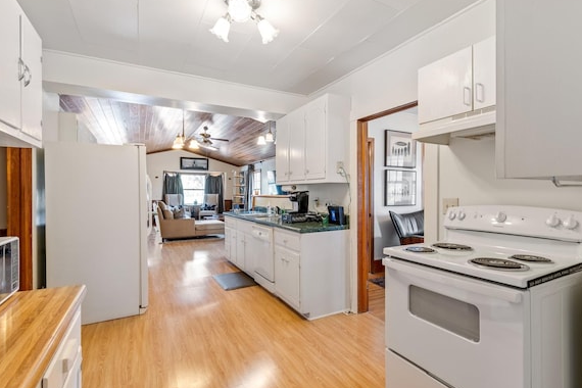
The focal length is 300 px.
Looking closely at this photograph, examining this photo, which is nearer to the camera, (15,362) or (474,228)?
(15,362)

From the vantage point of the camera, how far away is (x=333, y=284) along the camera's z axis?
2945mm

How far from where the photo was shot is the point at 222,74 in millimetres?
3044

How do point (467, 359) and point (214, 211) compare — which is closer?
point (467, 359)

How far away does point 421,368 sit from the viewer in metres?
1.49

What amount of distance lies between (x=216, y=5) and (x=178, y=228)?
6.09 m

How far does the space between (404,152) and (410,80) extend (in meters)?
2.27

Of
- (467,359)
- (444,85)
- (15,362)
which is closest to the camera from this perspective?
(15,362)

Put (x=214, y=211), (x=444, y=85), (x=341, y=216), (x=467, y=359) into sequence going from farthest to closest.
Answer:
(x=214, y=211) > (x=341, y=216) > (x=444, y=85) > (x=467, y=359)

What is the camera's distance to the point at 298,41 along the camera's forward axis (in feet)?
7.76

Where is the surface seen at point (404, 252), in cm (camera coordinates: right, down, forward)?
(59, 30, 153)

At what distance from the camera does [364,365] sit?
2103 mm

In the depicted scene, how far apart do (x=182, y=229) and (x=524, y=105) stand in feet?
24.1

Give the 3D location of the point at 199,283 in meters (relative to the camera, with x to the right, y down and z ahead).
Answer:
(-1.19, 1.17, 3.98)

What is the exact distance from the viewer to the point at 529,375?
1.09 metres

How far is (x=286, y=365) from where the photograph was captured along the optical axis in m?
2.12

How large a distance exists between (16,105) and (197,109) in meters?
2.13

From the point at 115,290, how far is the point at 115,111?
12.5ft

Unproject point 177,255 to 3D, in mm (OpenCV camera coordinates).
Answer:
(-2110, 1145, 5643)

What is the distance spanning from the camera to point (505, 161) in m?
0.71

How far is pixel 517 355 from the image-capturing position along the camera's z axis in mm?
1097

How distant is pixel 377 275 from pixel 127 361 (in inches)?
122

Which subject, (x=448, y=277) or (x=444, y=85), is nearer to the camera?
(x=448, y=277)
